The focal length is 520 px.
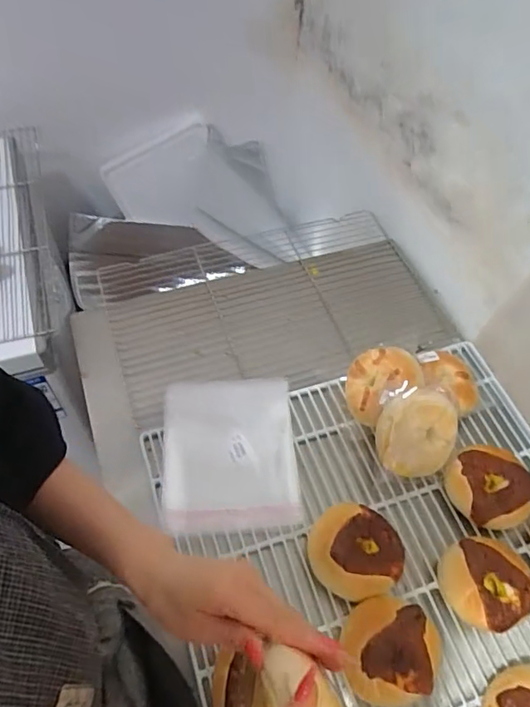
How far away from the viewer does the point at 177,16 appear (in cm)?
94.1

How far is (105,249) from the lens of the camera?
3.868 ft

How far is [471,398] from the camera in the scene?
72.8cm

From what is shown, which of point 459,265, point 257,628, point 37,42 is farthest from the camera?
point 37,42

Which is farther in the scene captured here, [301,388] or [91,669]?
[301,388]

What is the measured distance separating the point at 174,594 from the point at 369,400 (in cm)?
42.4

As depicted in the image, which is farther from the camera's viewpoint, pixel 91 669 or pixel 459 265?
pixel 459 265

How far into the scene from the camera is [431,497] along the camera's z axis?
2.288 feet

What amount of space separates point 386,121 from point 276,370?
458mm

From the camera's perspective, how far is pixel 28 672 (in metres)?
0.288

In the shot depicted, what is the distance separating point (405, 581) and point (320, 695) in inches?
14.77

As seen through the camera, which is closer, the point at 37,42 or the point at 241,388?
the point at 241,388

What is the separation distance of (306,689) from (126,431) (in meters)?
0.497

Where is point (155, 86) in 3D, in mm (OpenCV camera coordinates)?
(-228, -555, 1092)

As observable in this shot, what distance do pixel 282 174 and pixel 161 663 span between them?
1.010m

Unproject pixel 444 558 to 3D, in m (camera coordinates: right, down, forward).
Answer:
(0.210, 0.239, 0.612)

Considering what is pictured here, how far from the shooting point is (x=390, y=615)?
0.567 meters

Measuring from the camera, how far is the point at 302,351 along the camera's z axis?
31.81 inches

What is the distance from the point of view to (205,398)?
0.736m

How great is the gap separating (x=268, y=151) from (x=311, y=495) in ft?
2.641

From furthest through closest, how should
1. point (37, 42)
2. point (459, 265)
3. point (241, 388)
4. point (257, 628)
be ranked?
point (37, 42)
point (459, 265)
point (241, 388)
point (257, 628)

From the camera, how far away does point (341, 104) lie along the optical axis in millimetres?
961

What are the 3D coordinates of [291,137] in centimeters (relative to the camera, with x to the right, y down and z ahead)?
(5.6, -46.4, 112.6)
